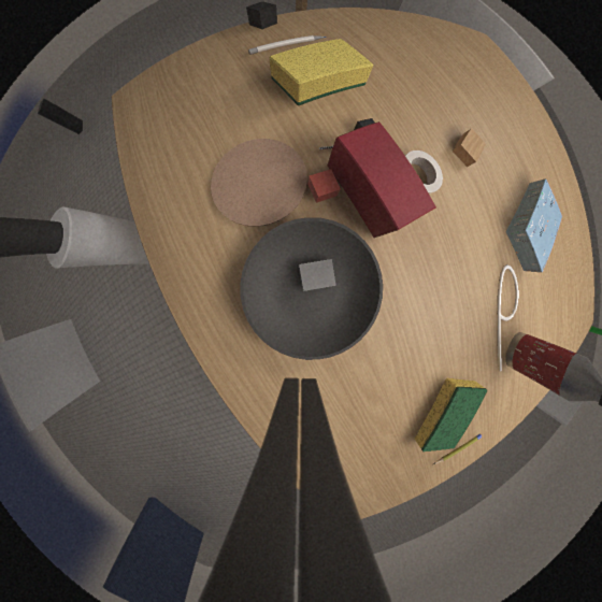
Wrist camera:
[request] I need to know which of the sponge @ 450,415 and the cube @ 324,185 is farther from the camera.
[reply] The sponge
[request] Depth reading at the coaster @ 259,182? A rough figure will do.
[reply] ~19 centimetres
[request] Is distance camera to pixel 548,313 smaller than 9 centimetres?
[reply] No
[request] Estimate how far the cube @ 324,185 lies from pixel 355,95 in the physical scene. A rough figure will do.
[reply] ~15 centimetres
